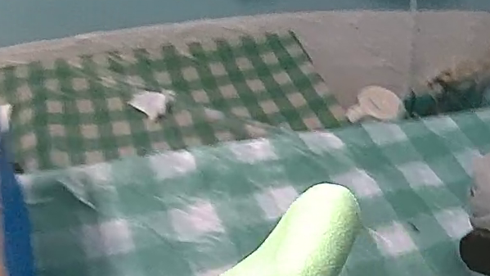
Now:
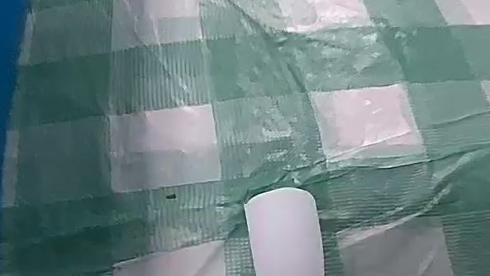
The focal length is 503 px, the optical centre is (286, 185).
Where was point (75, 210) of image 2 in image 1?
out of view
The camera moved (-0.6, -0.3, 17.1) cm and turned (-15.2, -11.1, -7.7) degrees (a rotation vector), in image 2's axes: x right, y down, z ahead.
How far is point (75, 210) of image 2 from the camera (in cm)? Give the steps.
Match in image 1: out of view, so can't triangulate
Depth by eye ≈ 14.8 cm
